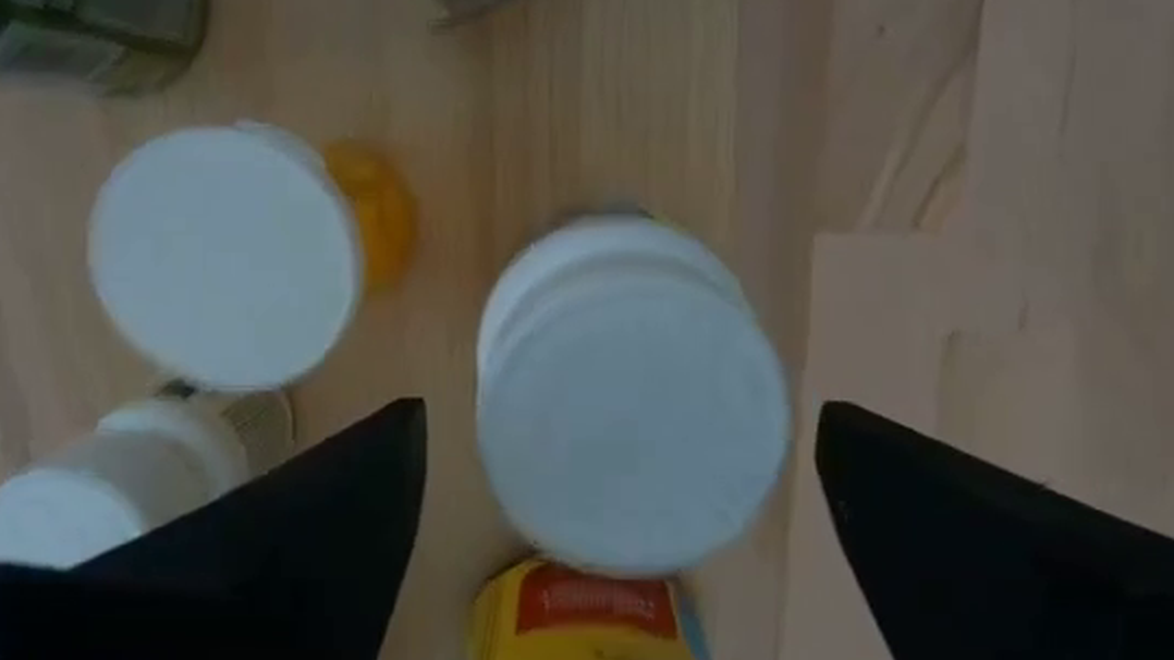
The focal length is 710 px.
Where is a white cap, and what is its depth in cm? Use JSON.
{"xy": [227, 255], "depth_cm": 11.9}
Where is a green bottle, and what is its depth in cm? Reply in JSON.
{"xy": [42, 1], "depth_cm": 12.0}
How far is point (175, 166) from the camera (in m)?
0.116
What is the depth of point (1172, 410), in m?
0.245
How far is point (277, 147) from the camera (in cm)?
11.6
